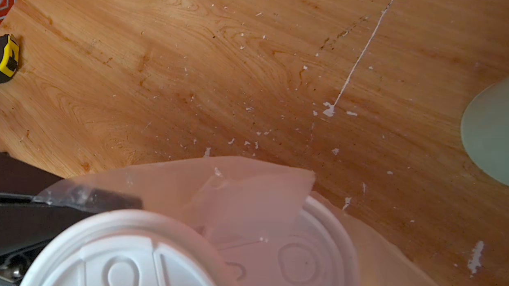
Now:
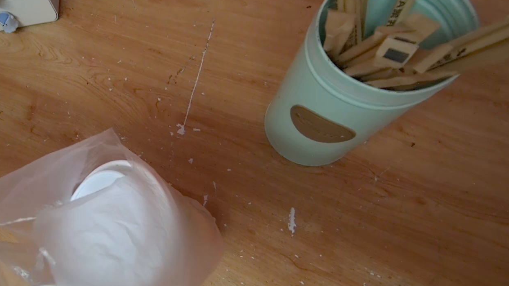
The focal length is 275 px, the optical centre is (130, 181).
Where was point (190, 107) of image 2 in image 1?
[348, 84]
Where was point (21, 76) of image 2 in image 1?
[138, 21]
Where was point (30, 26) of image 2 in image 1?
out of view
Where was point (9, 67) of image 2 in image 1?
[125, 8]
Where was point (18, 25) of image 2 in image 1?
out of view
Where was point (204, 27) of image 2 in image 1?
out of view
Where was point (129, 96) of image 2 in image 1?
[265, 59]
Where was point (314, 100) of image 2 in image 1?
out of view
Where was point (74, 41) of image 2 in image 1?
out of view
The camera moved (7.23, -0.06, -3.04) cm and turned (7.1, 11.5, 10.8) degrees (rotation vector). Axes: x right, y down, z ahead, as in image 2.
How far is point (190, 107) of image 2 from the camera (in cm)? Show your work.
Match in image 1: (348, 84)
Lens distortion: small, but non-square pixels can throw off triangulation
Depth by eye ≈ 39.3 cm
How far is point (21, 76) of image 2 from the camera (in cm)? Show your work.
Match in image 1: (138, 21)
Lens distortion: small, but non-square pixels can throw off triangulation
Depth by eye ≈ 47.4 cm
